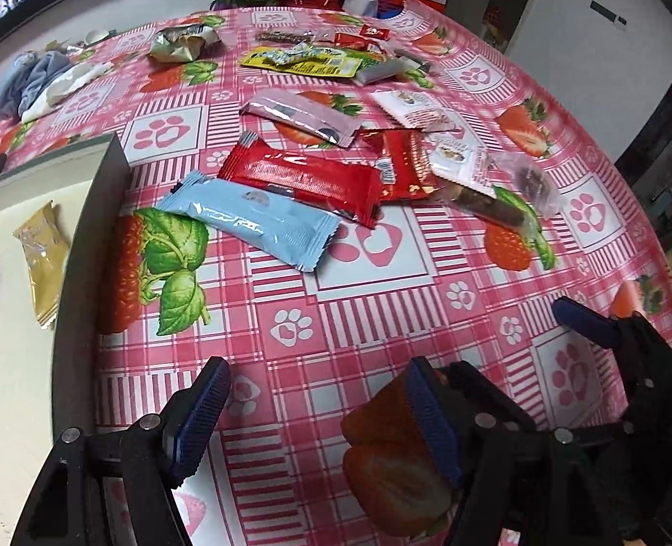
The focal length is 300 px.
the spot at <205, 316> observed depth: 12.3 centimetres
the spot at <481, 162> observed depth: 18.0 centimetres
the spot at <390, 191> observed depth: 16.5 centimetres
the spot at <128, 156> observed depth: 16.3 centimetres
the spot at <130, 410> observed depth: 9.6 centimetres
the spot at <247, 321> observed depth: 12.6 centimetres
